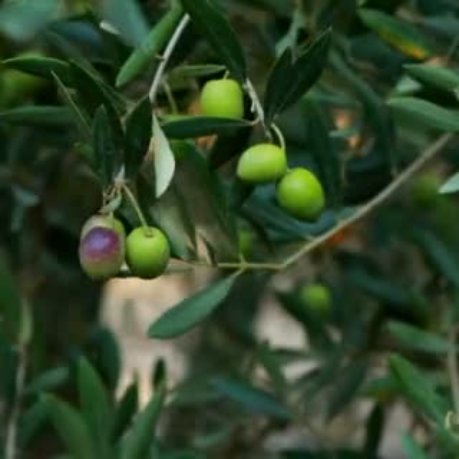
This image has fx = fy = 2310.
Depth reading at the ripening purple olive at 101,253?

78.1cm

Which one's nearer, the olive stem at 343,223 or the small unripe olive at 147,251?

the small unripe olive

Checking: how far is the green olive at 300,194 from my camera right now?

83.1cm

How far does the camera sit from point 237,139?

84.6cm

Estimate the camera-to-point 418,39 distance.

96.8cm

